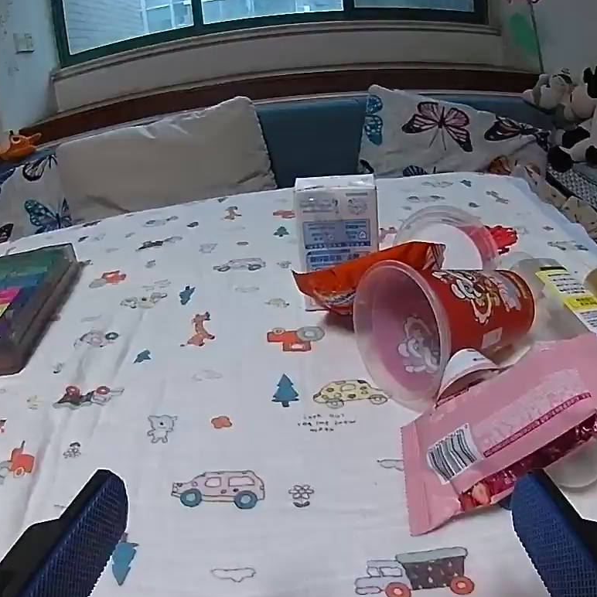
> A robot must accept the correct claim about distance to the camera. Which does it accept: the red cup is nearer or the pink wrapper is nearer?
the pink wrapper is nearer
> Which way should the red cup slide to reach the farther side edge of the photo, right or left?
left
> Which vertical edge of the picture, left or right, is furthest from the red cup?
left
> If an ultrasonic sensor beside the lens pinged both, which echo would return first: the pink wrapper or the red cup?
the pink wrapper
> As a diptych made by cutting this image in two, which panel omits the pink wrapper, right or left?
left
